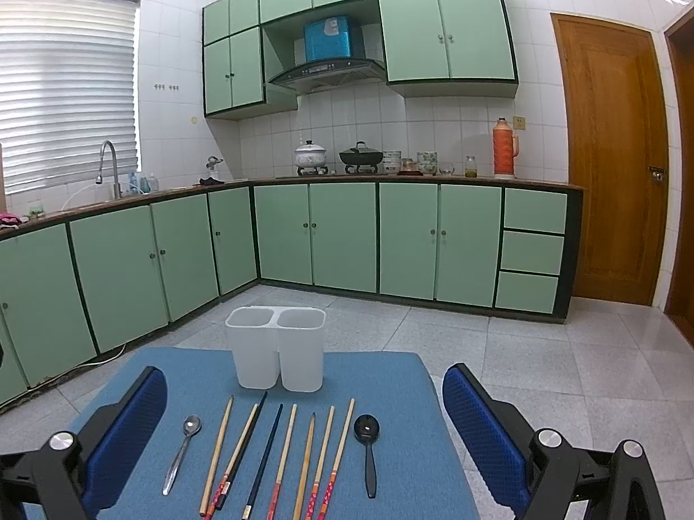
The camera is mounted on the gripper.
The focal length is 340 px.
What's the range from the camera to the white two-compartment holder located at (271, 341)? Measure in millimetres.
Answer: The depth is 513 mm.
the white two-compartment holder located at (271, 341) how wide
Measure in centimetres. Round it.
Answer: 15 cm wide.
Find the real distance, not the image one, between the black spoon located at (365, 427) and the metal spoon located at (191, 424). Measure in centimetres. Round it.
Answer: Roughly 25 cm.
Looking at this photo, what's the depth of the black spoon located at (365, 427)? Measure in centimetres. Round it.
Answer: Looks like 43 cm.
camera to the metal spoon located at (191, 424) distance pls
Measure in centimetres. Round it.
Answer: Depth: 45 cm.
